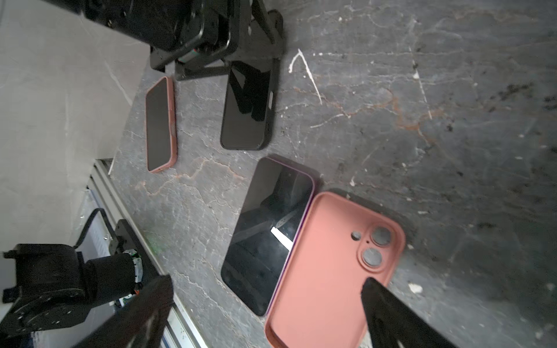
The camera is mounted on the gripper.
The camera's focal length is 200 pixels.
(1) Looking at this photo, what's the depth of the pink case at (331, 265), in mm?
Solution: 173
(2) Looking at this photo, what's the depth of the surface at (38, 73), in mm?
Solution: 367
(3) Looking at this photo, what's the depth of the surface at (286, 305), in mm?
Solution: 189
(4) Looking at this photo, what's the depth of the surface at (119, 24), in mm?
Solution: 131
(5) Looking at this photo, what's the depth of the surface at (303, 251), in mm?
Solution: 187
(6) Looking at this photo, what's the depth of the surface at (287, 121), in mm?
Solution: 215
